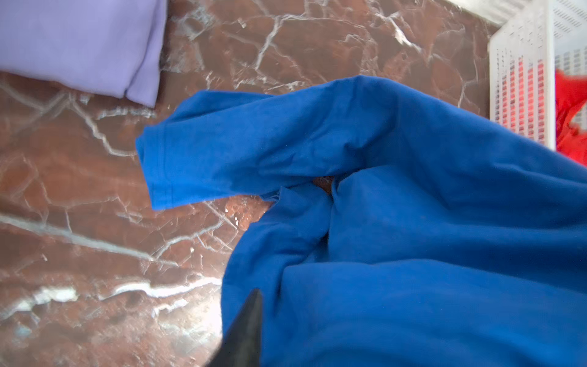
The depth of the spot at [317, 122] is 24.0 cm.
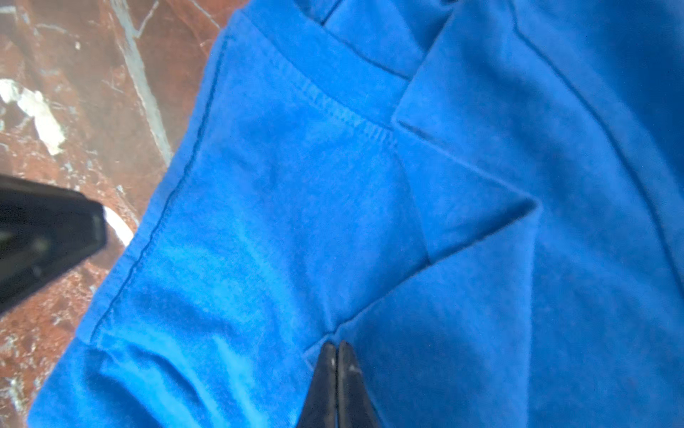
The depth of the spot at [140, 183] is 10.7 cm.
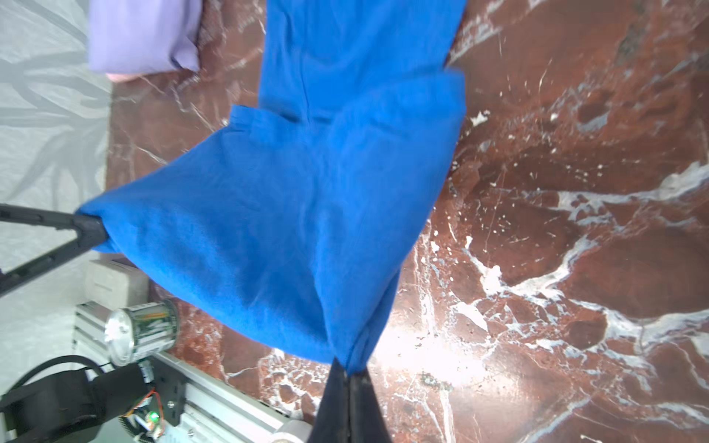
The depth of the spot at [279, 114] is 29.2 cm.
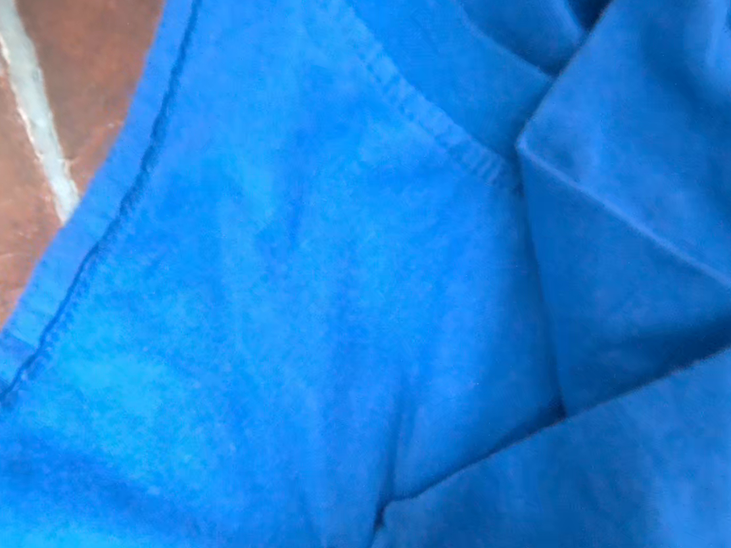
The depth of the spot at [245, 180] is 9.0 cm.
